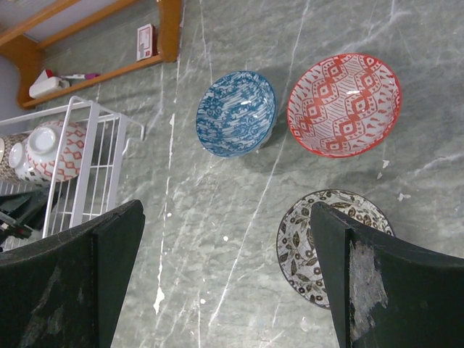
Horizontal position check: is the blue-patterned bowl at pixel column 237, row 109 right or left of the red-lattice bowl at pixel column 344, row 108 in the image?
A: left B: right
A
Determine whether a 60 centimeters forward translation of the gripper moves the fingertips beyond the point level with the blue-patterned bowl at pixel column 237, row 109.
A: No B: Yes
B
